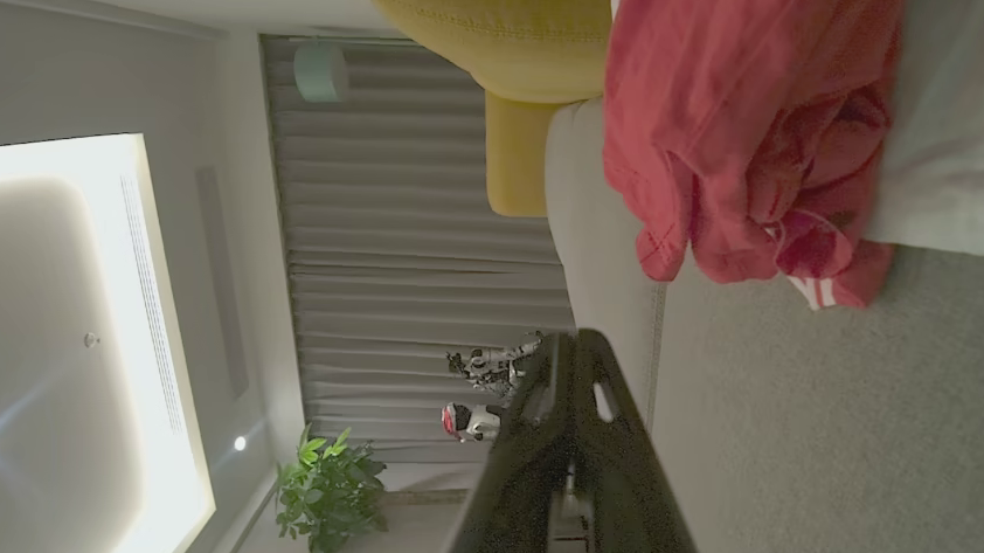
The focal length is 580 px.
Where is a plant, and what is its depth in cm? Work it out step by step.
Pixel: (330, 492)
Endpoints: (278, 526), (374, 459)
Apparent size = √((374 − 278)² + (526 − 459)²) = 117 px
Actual size ≈ 69.7 cm
Distance = focal length × actual size ÷ apparent size = 580 × 69.7 ÷ 117 = 345.5 cm
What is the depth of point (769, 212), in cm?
16.9
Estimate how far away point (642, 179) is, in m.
0.236
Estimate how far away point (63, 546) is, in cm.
245.3
